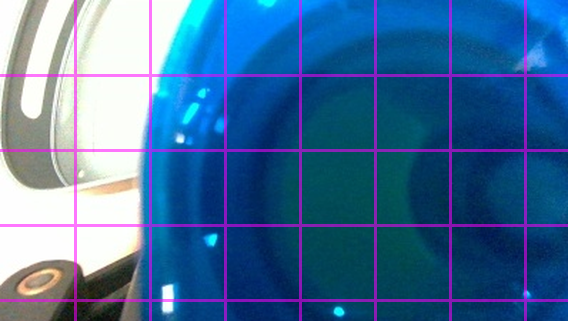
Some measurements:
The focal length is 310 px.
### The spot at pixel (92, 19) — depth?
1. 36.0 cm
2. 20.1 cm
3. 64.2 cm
2

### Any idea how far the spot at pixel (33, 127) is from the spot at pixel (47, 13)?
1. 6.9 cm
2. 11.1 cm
1

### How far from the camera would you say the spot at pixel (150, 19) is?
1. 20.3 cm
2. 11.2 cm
1

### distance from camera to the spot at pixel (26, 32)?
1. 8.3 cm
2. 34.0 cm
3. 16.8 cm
3

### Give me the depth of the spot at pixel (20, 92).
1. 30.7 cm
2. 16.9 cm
2

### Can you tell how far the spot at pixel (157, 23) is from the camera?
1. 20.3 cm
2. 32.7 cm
1

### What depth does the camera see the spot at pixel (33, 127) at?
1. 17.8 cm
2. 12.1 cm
1

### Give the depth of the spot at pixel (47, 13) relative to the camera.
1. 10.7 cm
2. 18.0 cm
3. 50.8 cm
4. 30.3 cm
2

